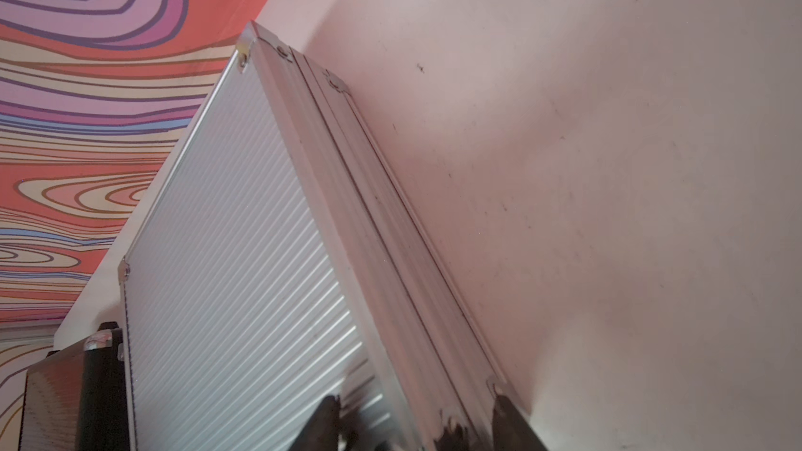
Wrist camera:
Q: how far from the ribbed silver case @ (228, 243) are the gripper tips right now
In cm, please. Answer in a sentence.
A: The gap from the gripper tips to the ribbed silver case @ (228, 243) is around 11.3 centimetres.
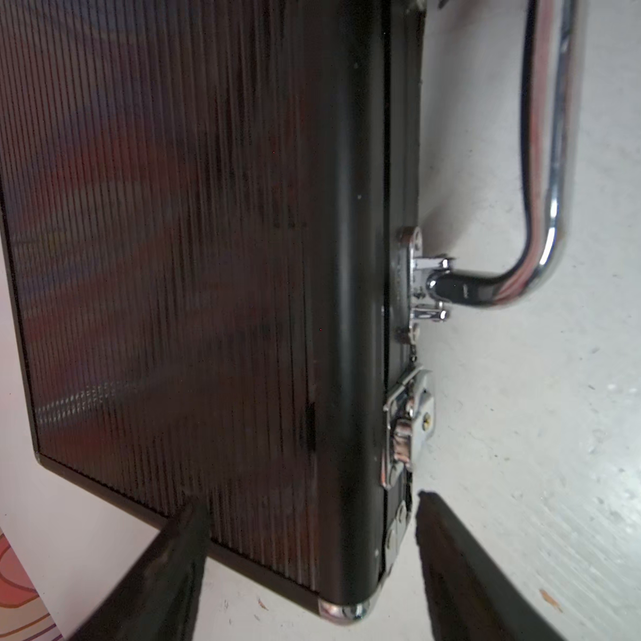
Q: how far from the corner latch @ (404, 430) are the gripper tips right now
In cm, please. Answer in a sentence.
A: The gap from the gripper tips to the corner latch @ (404, 430) is around 3.5 centimetres.
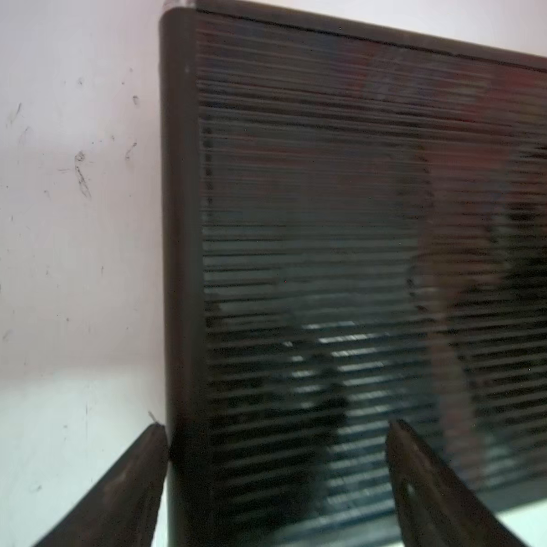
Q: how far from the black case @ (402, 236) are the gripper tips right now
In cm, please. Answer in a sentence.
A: The gap from the gripper tips to the black case @ (402, 236) is around 8.7 centimetres.
